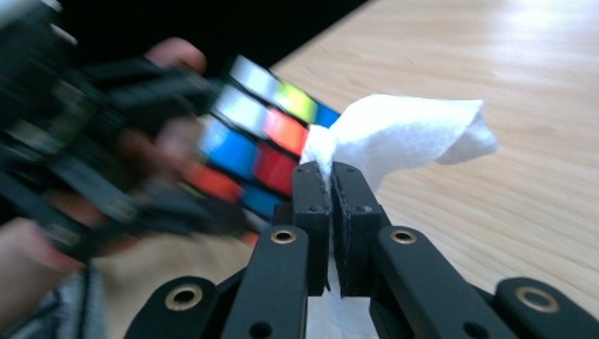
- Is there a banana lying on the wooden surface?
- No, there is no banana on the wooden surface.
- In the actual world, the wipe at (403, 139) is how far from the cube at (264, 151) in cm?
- 6.0 centimetres.
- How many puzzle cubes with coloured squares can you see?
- There is one puzzle cube with coloured squares.
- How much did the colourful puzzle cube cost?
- Can't tell from the photo.
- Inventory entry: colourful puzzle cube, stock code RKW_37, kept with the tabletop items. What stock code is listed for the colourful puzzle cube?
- The stock code listed for the puzzle cube is RKW_37.
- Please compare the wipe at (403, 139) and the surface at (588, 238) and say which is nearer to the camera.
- The wipe at (403, 139).
